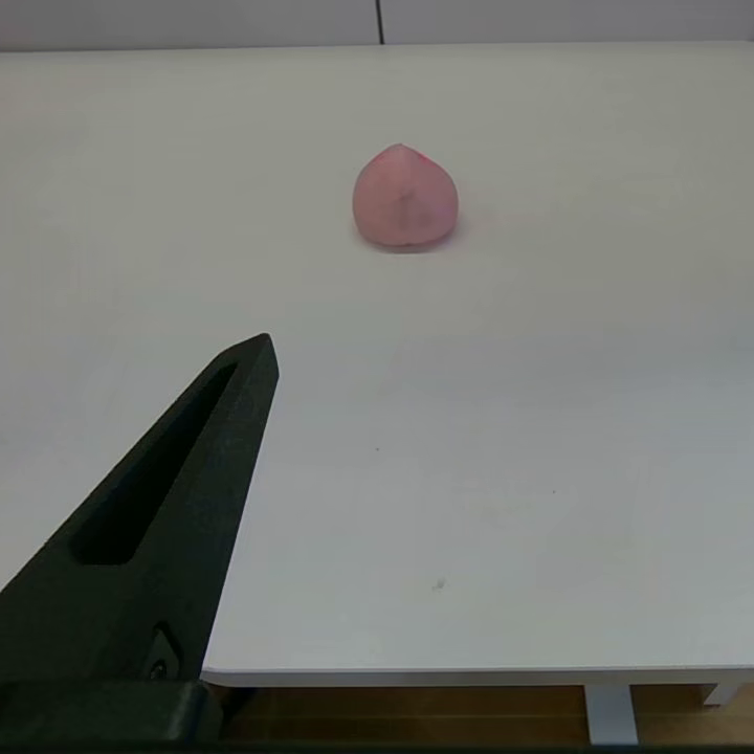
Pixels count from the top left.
The real-world width of the peach @ <406, 198> is close to 6.4 centimeters.
The peach @ <406, 198> appears at a camera distance of 39.5 centimeters.
